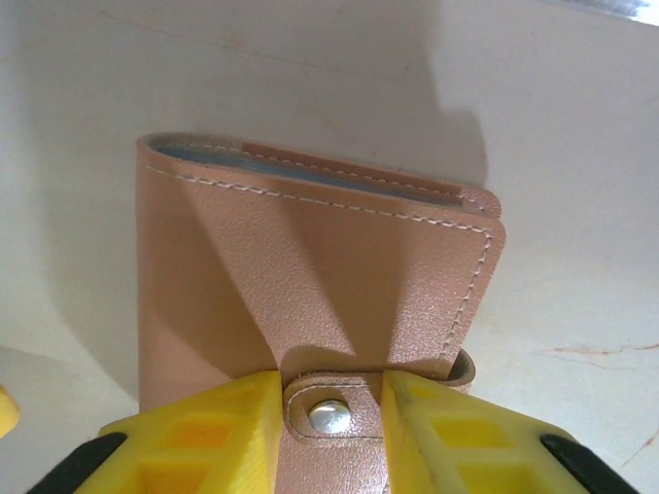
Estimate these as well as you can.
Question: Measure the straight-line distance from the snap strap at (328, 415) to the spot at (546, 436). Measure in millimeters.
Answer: 44

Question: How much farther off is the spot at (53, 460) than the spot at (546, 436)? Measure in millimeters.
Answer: 81

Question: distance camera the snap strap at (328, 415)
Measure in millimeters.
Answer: 90

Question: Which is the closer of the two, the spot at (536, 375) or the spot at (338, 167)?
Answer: spot at (338, 167)

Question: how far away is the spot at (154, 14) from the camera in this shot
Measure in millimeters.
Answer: 81

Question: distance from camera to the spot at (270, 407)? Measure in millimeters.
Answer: 78

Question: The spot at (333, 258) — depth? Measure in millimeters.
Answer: 77

